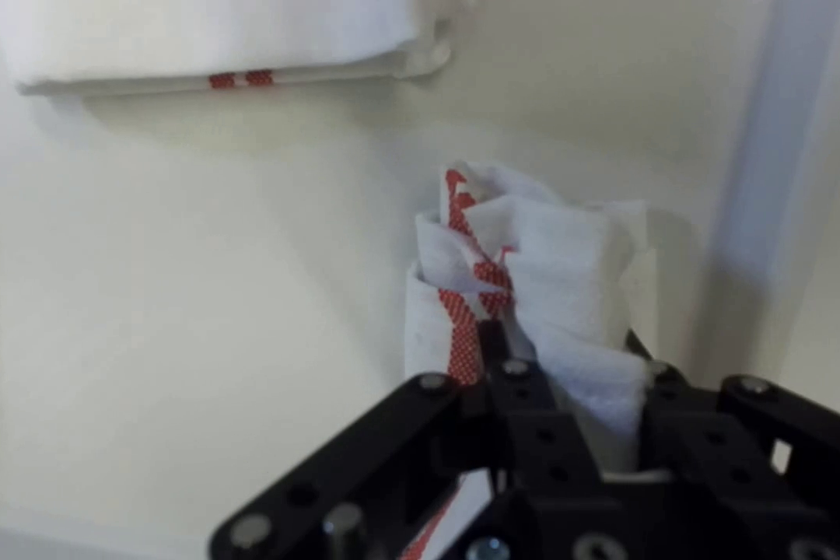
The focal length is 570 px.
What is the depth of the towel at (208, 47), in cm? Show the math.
Real size ≈ 15.5 cm
Edge pixels: (2, 47), (449, 47)
Apparent size = 449 − 2 = 447 px
Depth = focal length × real size / apparent size = 570 × 15.5 / 447 = 19.8 cm
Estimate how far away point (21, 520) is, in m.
0.272
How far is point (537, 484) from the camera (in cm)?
8.8
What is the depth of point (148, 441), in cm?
25.2
